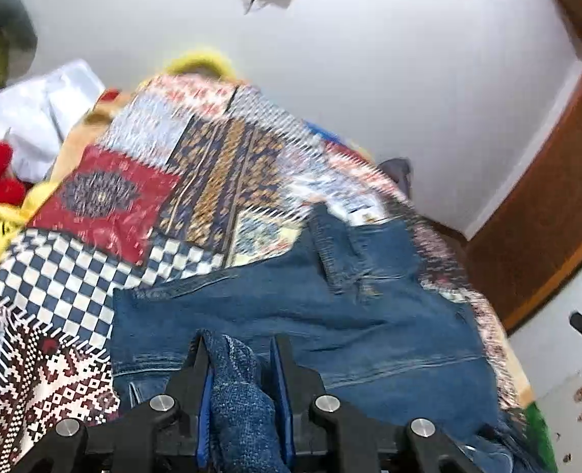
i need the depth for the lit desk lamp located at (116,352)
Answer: No lit desk lamp in view, so I can't say.
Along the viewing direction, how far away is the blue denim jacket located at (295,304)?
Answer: 12.7 inches
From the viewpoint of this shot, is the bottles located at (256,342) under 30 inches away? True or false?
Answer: I can't see the bottles here.
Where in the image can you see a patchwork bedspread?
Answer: (153,181)
